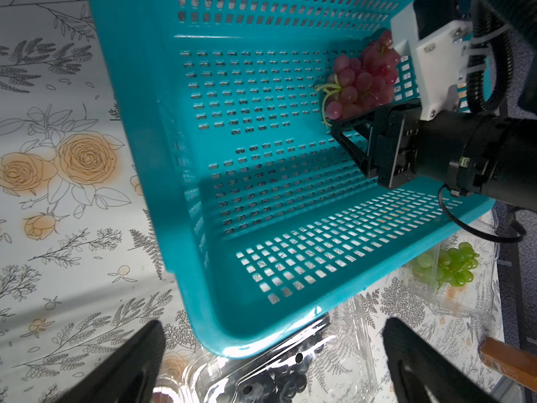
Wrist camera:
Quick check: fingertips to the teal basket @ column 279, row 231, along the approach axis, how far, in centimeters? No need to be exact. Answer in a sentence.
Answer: For the fingertips to be even with the teal basket @ column 279, row 231, the arm must advance 13 centimeters.
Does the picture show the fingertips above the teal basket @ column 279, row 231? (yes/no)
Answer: No.
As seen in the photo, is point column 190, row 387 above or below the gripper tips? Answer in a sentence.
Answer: In the photo, point column 190, row 387 is below the gripper tips.
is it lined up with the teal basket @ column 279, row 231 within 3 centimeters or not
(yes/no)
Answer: no
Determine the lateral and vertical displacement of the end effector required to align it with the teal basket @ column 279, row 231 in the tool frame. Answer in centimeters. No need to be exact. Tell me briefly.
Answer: Go 1 centimeter right and 4 centimeters down.
